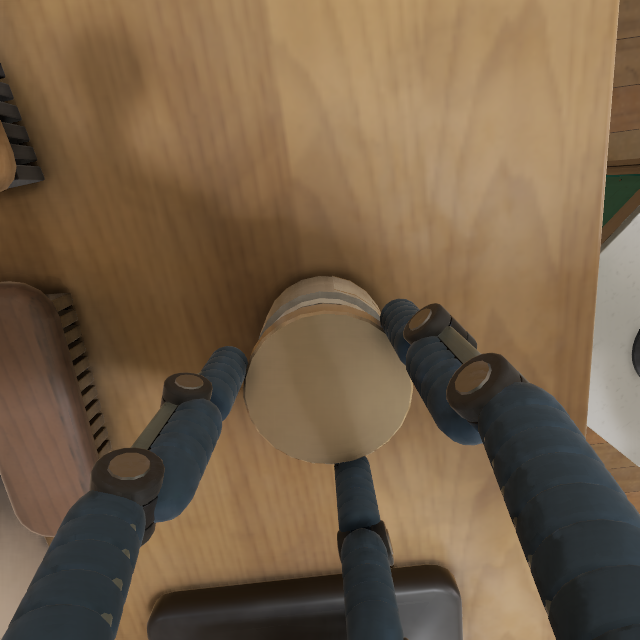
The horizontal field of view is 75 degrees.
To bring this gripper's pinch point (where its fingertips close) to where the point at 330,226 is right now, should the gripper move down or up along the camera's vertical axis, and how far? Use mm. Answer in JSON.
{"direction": "up", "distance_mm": 81}

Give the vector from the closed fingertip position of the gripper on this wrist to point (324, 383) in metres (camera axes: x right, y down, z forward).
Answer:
(-0.001, -0.005, 0.002)

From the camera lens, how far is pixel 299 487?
10.79 inches

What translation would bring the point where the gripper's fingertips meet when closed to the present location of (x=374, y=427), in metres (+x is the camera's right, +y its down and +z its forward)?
(0.020, 0.014, 0.009)

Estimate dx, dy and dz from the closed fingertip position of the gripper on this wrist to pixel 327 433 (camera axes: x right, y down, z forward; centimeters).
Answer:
(0.0, 1.6, 0.9)

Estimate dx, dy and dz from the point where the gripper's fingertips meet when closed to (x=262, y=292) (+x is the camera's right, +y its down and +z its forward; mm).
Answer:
(-35, -46, 70)

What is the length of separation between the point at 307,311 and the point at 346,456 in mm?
65

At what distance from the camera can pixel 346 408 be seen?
0.170 meters

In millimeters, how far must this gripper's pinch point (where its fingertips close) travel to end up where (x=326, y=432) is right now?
18

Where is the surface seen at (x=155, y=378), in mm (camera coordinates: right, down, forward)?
(-98, 35, 249)

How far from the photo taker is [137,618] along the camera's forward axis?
1.012ft

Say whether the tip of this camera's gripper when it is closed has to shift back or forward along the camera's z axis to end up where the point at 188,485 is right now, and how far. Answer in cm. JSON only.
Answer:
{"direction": "back", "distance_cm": 6.6}

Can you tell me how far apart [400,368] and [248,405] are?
63mm

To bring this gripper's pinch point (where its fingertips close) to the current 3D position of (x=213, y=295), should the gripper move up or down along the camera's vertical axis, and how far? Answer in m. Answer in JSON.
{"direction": "up", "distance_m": 0.045}

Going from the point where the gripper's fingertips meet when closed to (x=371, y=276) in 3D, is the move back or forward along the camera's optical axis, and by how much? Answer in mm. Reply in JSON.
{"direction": "forward", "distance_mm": 67}

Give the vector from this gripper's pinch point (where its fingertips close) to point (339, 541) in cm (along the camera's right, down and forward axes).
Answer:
(0.4, 4.9, -1.5)

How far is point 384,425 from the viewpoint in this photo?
0.173m

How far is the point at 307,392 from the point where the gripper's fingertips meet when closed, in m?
0.009

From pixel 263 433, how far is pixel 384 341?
0.063m

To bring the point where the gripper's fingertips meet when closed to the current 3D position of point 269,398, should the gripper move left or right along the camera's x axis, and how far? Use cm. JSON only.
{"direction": "left", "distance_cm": 2.3}
